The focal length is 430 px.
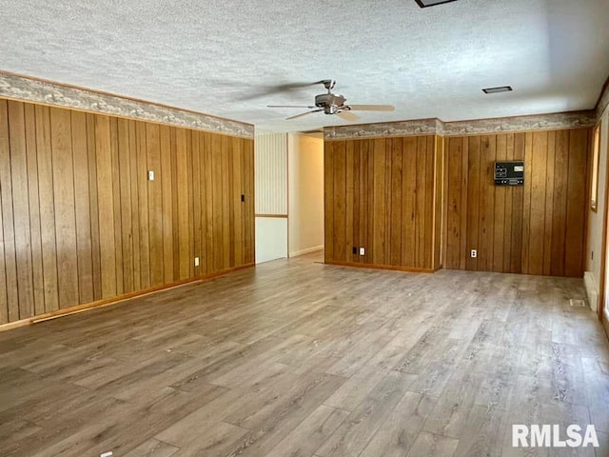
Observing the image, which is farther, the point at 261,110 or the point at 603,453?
the point at 261,110

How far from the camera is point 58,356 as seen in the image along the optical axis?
347 cm

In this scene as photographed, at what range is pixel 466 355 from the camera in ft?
11.3

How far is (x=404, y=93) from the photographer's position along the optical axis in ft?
16.5

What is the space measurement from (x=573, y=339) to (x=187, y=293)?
14.1ft

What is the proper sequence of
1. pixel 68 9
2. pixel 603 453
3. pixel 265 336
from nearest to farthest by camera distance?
pixel 603 453 → pixel 68 9 → pixel 265 336

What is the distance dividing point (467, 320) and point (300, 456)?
280 centimetres

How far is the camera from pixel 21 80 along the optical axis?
4203mm

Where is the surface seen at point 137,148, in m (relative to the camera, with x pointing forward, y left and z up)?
(5.41, 2.10, 1.01)

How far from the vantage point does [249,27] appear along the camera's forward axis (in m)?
2.97

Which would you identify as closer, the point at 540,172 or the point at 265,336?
the point at 265,336

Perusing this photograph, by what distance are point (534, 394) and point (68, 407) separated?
292cm

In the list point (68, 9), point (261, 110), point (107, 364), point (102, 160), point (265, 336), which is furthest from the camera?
point (261, 110)

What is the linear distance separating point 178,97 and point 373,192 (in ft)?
11.6

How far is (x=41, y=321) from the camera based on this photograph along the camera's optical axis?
4.43 meters

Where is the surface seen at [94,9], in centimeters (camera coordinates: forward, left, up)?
(269, 131, 136)

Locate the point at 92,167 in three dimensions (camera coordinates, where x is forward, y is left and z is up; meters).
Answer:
(4.91, 2.41, 0.70)

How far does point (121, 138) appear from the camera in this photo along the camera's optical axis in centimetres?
521

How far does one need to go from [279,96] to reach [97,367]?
136 inches

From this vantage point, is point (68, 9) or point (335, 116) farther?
point (335, 116)

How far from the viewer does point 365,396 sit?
9.03ft

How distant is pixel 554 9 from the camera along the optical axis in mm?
2682

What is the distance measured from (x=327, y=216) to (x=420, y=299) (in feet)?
9.70
